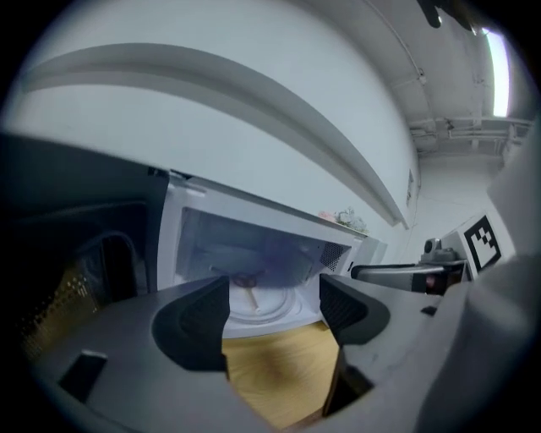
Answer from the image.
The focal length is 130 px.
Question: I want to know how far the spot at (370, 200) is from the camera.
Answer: roughly 106.1 centimeters

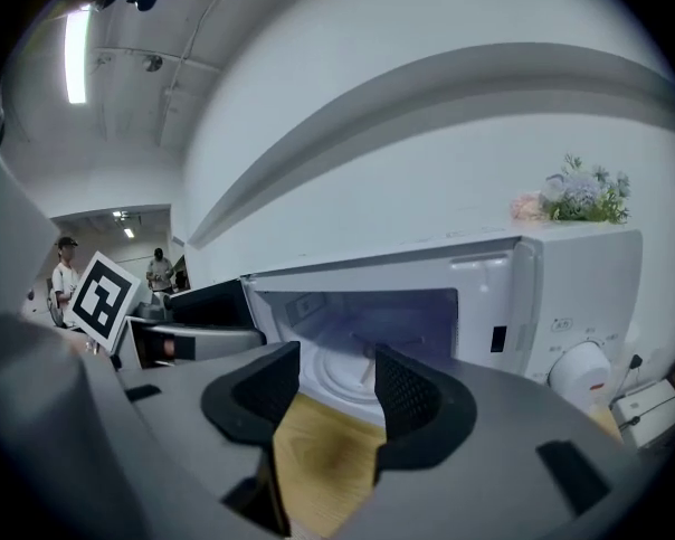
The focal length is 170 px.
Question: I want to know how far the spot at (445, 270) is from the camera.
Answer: roughly 10.6 centimeters

